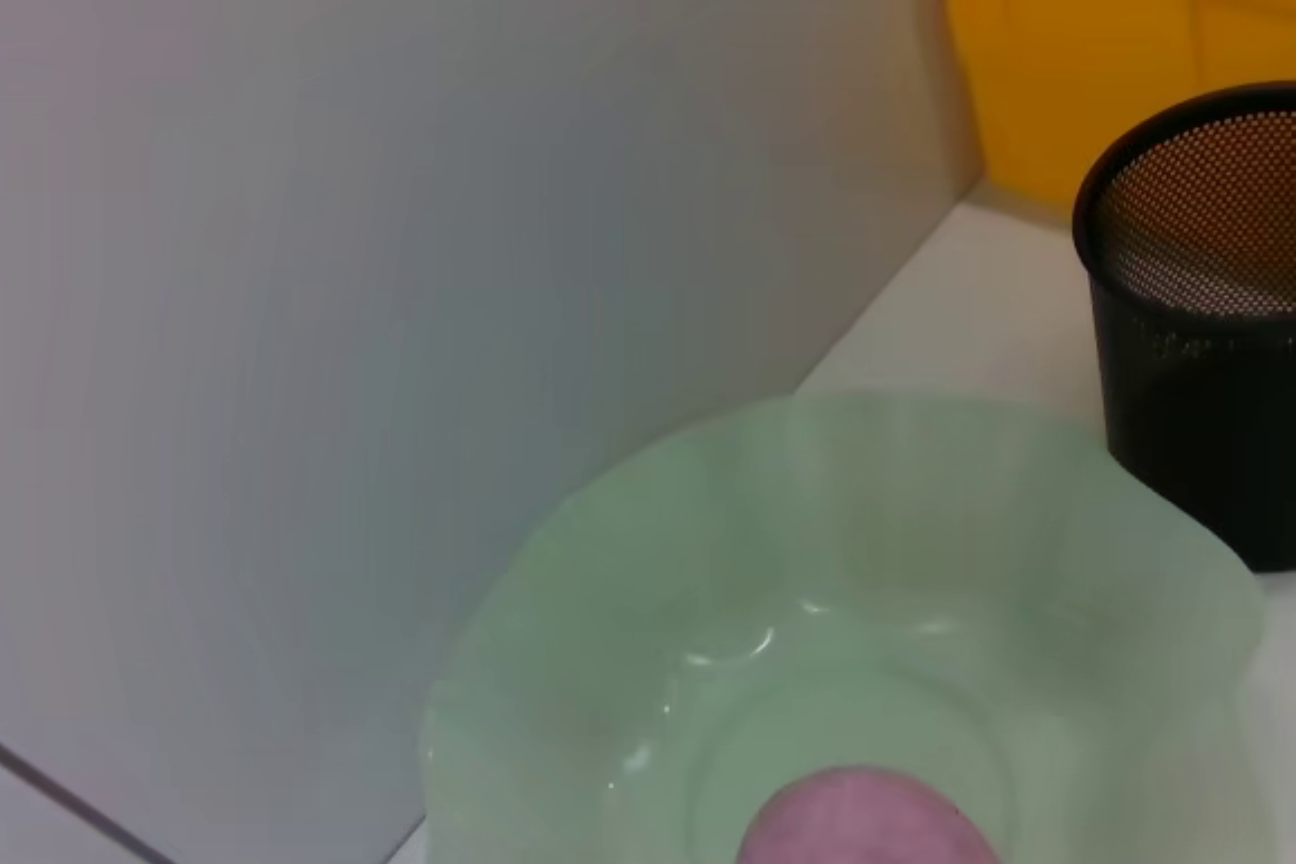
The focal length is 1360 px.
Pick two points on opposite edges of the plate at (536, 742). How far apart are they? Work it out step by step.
Physical span ~ 21.1 cm
Opposite edges: (424, 733), (1241, 733)
Span in the image = 1241 - 424 = 817 px
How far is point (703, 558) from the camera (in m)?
0.41
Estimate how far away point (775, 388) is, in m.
0.48
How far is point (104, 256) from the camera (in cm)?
29.1
